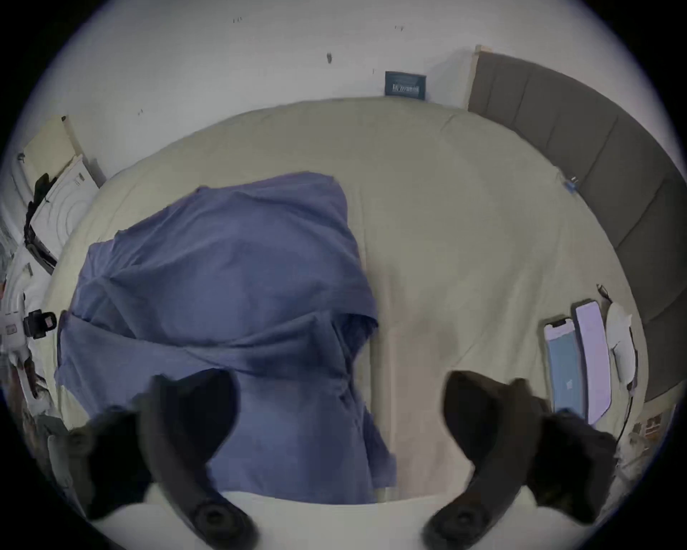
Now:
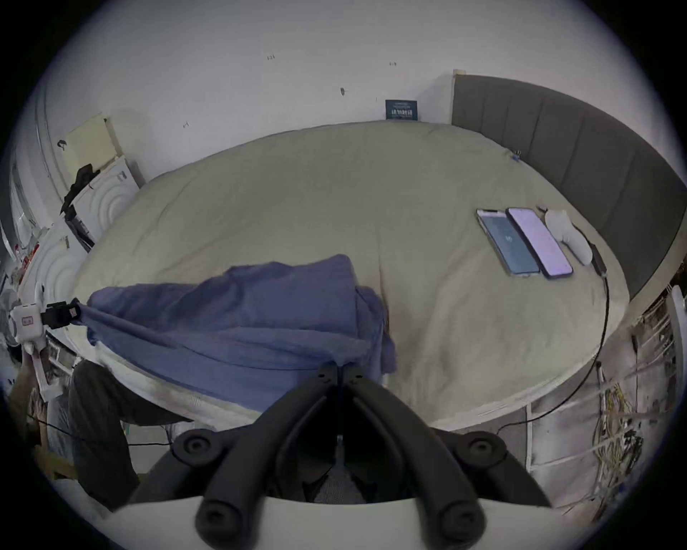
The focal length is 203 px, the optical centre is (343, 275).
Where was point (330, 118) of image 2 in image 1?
[312, 93]
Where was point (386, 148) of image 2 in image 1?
[392, 145]
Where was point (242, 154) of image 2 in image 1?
[191, 149]
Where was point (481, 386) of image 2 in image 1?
out of view
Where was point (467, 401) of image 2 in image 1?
out of view
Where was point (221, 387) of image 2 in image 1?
out of view
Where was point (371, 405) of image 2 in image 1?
on the gripper
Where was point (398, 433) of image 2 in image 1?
on the gripper
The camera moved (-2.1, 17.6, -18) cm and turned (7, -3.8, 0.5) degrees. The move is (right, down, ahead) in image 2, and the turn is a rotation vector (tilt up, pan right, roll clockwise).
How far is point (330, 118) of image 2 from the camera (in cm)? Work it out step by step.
Match in image 1: (312, 93)
Lens distortion: too large to triangulate
Depth by eye ~ 88.0 cm
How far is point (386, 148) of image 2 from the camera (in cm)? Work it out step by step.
Match in image 1: (392, 145)
Lens distortion: too large to triangulate
Depth by eye ~ 49.9 cm
